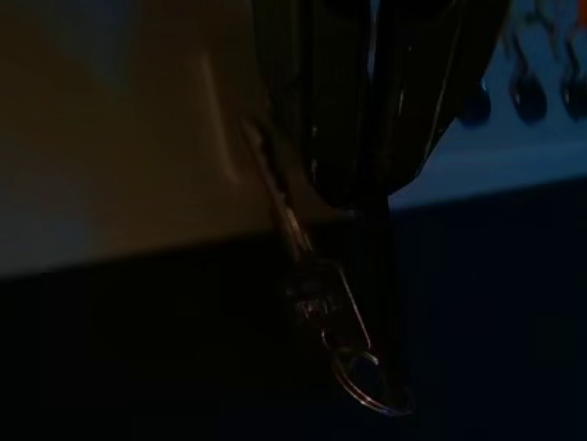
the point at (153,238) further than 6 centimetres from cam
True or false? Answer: True.
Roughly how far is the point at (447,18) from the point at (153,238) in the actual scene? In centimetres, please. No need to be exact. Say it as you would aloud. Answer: Nine centimetres.
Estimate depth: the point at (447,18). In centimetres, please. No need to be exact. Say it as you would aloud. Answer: Seven centimetres.
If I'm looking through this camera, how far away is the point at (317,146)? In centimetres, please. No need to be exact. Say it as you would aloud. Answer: Nine centimetres.
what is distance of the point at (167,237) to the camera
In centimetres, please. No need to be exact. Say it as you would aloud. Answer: Fourteen centimetres.
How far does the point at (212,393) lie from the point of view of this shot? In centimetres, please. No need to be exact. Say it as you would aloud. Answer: Thirteen centimetres.
